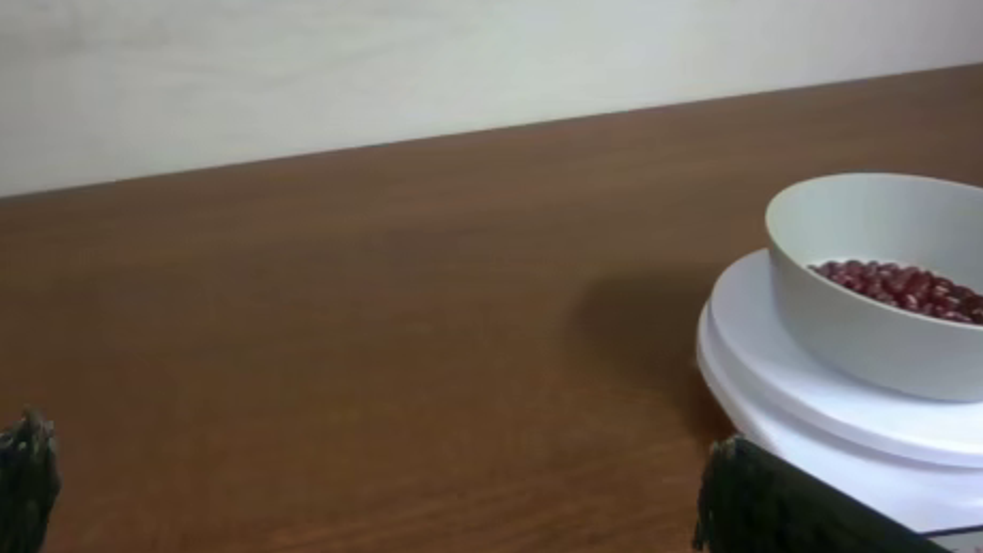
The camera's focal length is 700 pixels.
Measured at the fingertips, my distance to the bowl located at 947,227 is 345 mm.
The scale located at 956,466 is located 271 mm from the end effector's fingertips.
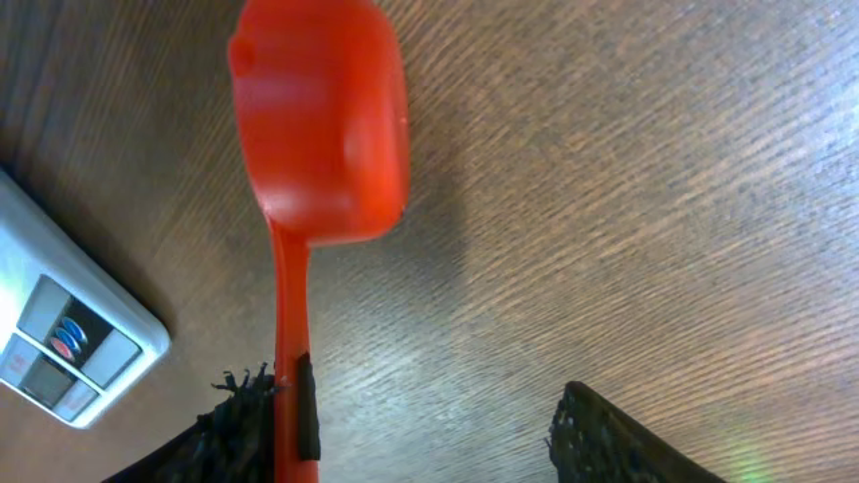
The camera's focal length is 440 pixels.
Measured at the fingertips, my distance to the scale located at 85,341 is 218 mm.
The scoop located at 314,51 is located 76 mm from the end effector's fingertips.
